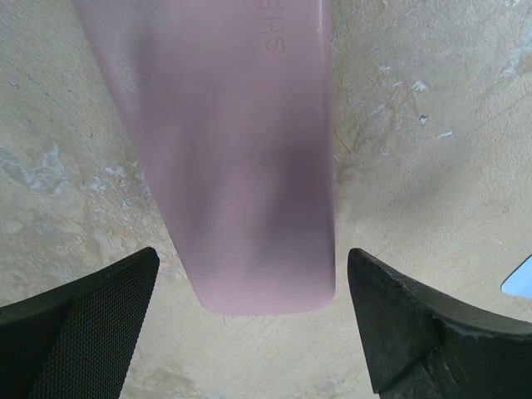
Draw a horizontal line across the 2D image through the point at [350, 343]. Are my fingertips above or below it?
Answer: above
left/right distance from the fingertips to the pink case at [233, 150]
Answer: left 4 mm
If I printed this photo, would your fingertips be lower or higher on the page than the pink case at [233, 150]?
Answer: lower
